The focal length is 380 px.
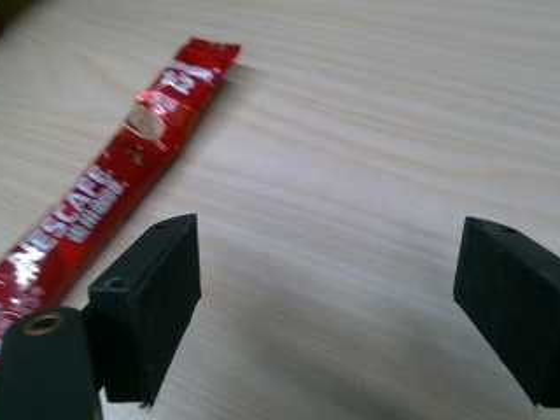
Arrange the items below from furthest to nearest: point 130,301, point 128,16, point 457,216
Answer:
point 128,16 > point 457,216 > point 130,301

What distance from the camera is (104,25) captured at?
19.4cm

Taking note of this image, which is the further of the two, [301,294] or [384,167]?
[384,167]

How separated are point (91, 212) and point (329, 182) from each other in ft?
0.271

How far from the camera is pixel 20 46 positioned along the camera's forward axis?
190mm

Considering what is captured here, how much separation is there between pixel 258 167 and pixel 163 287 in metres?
0.079

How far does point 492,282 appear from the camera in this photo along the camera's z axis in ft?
0.268

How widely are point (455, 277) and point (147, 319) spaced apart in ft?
0.284

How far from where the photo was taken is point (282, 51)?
0.175m

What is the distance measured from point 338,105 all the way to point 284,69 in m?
0.032

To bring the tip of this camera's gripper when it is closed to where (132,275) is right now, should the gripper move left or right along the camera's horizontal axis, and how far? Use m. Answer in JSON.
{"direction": "left", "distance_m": 0.038}

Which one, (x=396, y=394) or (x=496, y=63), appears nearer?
(x=396, y=394)

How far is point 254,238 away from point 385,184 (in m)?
0.052

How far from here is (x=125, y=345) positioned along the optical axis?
0.217 ft

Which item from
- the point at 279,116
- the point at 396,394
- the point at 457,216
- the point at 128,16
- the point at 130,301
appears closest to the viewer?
the point at 130,301

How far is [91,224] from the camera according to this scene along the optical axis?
0.412 ft

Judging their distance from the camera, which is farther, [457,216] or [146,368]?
[457,216]

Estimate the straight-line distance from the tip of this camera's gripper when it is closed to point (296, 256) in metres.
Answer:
0.019

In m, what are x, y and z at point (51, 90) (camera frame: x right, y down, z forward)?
(-0.104, -0.055, 0.174)

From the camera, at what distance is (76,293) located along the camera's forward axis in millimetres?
128

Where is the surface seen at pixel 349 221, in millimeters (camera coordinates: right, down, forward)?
(24, 4, 133)

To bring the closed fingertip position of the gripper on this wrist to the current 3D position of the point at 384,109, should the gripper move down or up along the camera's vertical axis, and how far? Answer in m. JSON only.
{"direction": "up", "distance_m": 0.050}

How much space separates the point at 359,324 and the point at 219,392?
46 mm

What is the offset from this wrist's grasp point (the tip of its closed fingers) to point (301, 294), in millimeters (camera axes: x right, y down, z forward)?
(-5, 19, 10)

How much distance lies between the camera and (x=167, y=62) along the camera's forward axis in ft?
0.583

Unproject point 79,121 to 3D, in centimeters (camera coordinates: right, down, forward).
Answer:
(-8.6, -3.8, 16.4)

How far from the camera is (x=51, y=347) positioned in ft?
0.185
